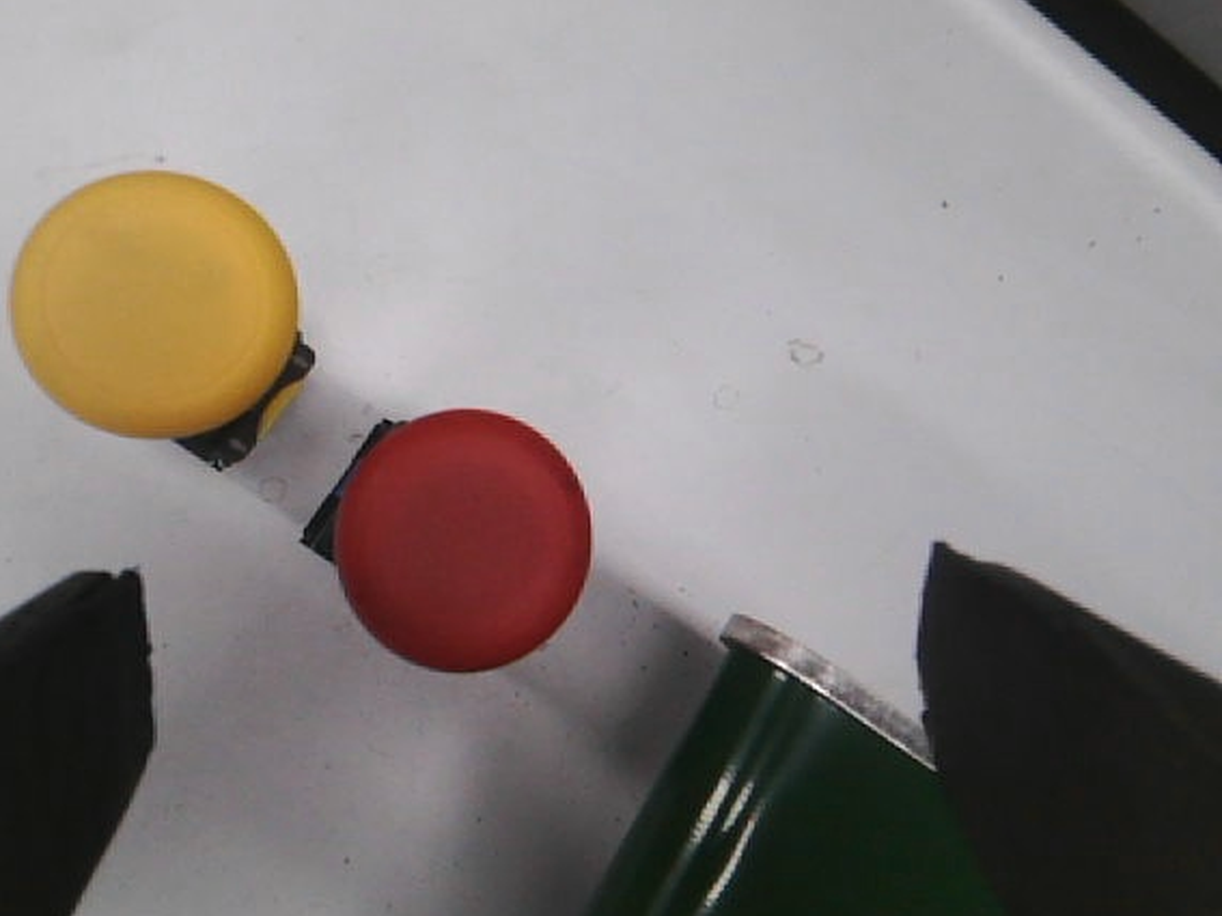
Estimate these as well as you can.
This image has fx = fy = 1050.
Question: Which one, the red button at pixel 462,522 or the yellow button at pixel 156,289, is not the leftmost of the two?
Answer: the red button

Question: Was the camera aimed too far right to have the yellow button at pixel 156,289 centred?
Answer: yes

